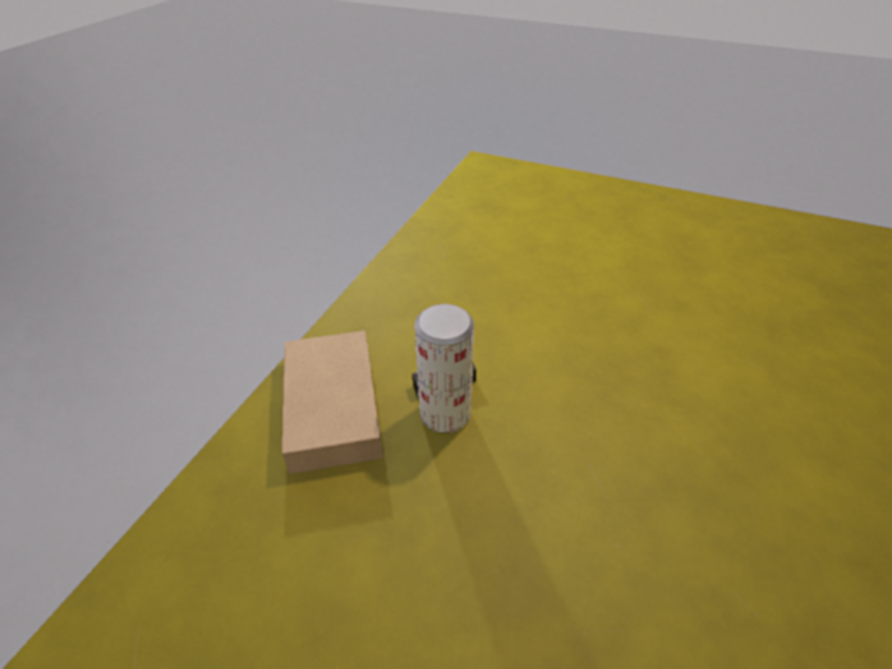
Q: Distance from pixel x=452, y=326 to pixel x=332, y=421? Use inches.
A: 6
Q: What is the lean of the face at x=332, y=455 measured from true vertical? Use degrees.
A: 0
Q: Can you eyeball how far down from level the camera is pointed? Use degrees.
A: 44
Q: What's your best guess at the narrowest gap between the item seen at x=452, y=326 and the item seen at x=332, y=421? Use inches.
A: 2
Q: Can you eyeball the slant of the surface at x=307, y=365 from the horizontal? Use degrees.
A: 0
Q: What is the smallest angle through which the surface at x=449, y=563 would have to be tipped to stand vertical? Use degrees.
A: 90
